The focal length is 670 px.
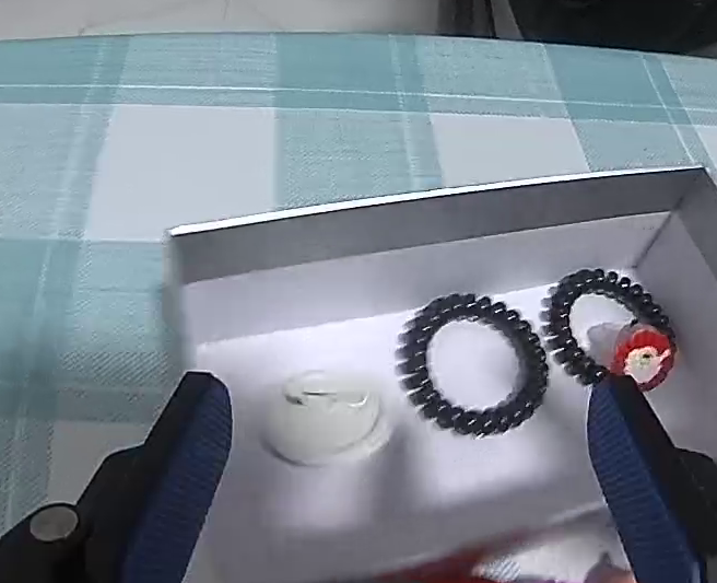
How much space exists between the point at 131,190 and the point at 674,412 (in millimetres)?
224

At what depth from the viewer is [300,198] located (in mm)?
266

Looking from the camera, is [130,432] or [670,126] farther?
[670,126]

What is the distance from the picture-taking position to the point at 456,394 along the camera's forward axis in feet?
0.738

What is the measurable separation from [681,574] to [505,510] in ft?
0.457

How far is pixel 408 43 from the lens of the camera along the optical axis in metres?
0.328

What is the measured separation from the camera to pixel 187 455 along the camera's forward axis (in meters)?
0.095

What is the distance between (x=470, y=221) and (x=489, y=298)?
4.1 centimetres

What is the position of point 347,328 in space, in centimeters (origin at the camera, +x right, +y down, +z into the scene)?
(-0.4, 1.3, 23.3)

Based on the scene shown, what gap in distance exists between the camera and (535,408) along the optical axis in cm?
22.0

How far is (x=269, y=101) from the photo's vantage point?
0.962 ft

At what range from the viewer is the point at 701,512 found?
0.242ft

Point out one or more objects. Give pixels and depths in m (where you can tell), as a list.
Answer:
- white round badge (326, 416): 0.216 m
- black coil band (473, 366)
- red charm (641, 356): 0.217 m

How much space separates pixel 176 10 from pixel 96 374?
0.919 meters

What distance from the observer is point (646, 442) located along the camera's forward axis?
0.088 metres

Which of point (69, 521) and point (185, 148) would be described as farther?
point (185, 148)

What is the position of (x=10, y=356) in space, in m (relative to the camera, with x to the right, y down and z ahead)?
(-0.121, 0.025, 0.212)
